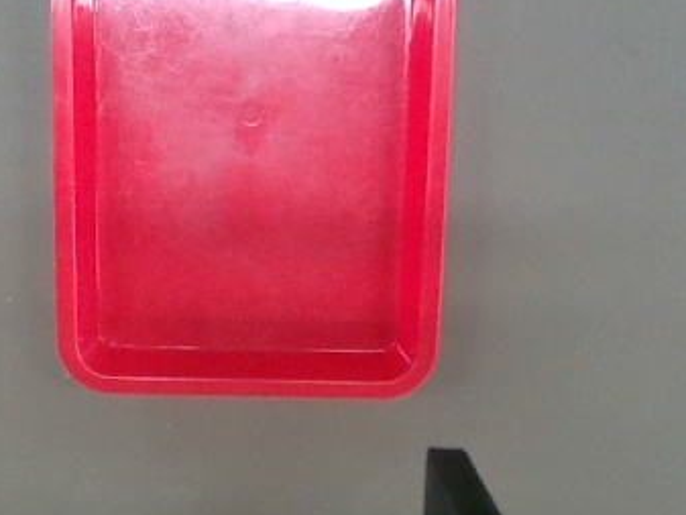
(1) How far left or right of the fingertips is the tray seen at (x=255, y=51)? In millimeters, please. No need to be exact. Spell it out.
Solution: right sixteen millimetres
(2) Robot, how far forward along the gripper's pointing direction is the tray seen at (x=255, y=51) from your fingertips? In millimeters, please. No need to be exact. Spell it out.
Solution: three hundred ninety-four millimetres
